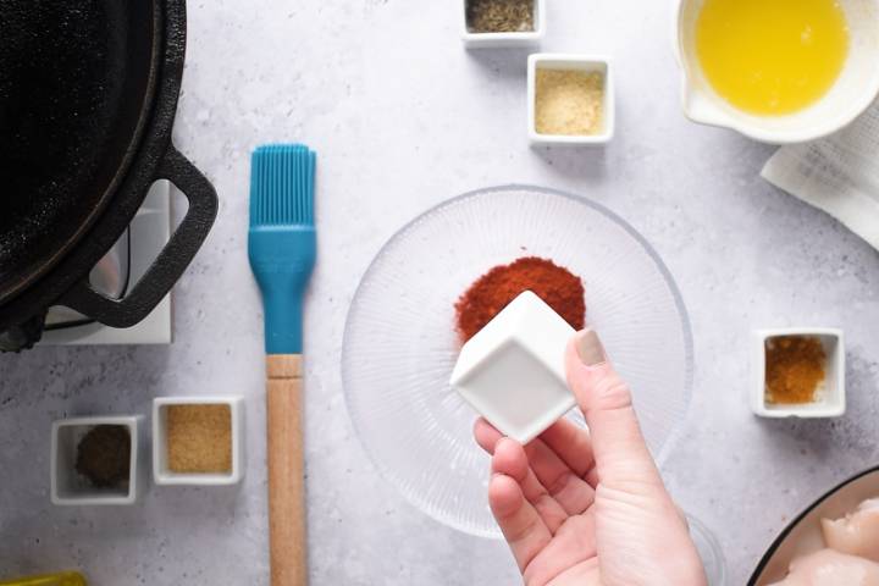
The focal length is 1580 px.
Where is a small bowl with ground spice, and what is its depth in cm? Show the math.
Position in the image: (799, 372)
Endpoints: (753, 376), (844, 369)
Apparent size = √((844 - 753)² + (376 - 369)²) = 91 px
Physical size ≈ 5.0 cm
Distance from the camera = focal length · physical size / apparent size = 1580 · 5.0 / 91 = 86.8 cm
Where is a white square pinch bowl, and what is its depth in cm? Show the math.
Position in the image: (518, 369)
Endpoints: (508, 435), (529, 291)
Apparent size = √((529 - 508)² + (435 - 291)²) = 146 px
Physical size ≈ 7.3 cm
Distance from the camera = focal length · physical size / apparent size = 1580 · 7.3 / 146 = 79.0 cm
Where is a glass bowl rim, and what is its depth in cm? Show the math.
Position in the image: (457, 200)
Endpoints: (349, 413), (667, 266)
Apparent size = √((667 - 349)² + (413 - 266)²) = 350 px
Physical size ≈ 19.2 cm
Distance from the camera = focal length · physical size / apparent size = 1580 · 19.2 / 350 = 86.7 cm
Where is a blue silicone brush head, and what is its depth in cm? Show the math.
Position in the image: (282, 237)
Endpoints: (282, 144), (282, 352)
Apparent size = 352 - 144 = 208 px
Physical size ≈ 11.6 cm
Distance from the camera = focal length · physical size / apparent size = 1580 · 11.6 / 208 = 88.1 cm
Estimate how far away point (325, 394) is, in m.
0.893
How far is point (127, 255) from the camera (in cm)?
84.9
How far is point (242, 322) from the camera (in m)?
0.896
